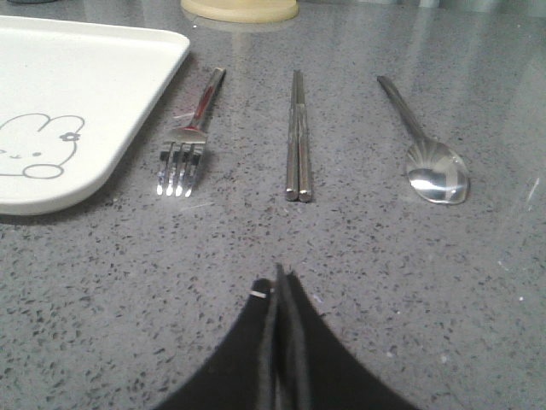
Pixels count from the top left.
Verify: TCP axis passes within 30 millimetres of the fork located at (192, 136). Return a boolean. False
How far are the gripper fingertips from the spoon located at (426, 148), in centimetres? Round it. It measures 19 centimetres.
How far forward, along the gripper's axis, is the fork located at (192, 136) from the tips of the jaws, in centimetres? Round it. Something like 14 centimetres.
